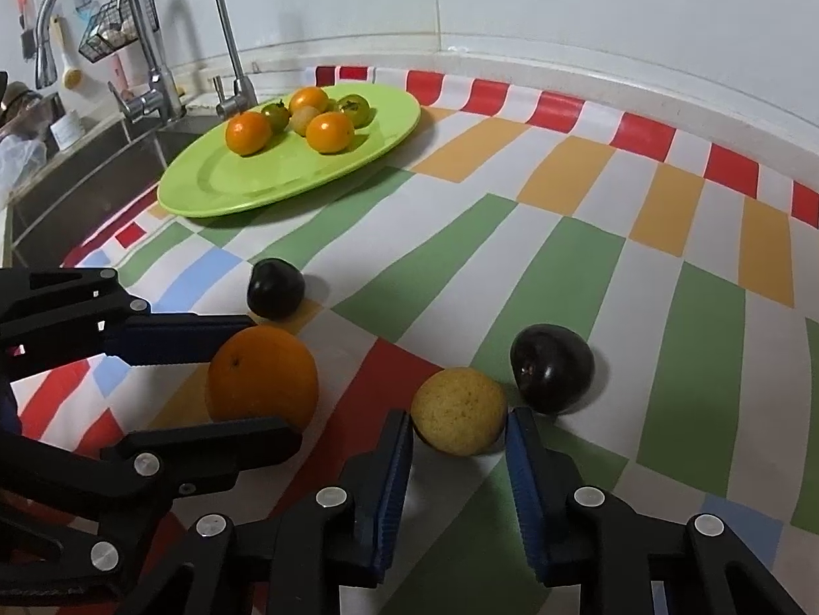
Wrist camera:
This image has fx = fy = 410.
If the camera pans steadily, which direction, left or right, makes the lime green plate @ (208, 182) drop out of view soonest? right
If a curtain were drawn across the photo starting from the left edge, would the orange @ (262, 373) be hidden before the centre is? yes
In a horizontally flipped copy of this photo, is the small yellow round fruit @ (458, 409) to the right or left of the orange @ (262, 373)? left
